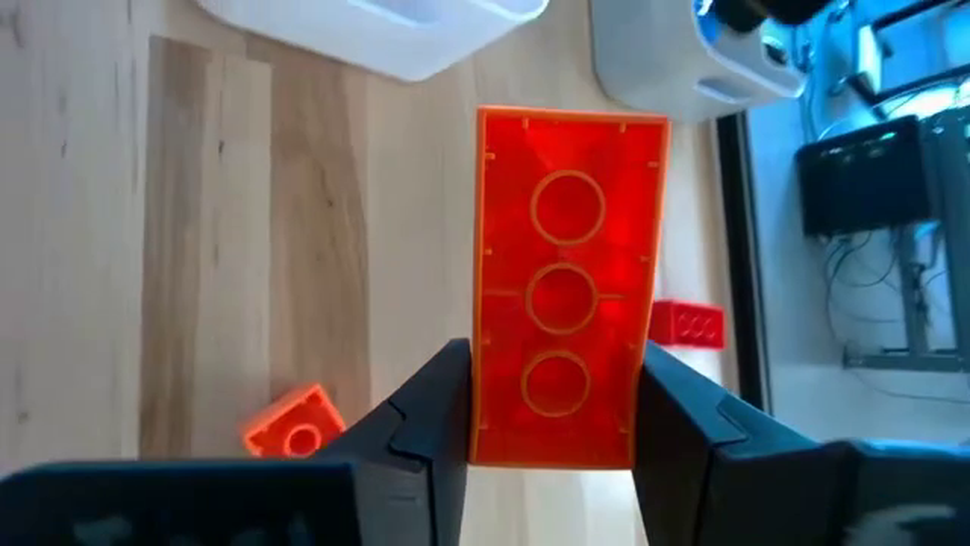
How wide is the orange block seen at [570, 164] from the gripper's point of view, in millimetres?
30 mm
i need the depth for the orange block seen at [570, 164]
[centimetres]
8.1 cm
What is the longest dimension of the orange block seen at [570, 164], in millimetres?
62 mm
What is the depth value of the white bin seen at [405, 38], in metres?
0.209 m
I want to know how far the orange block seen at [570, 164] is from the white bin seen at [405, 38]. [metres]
0.161 m
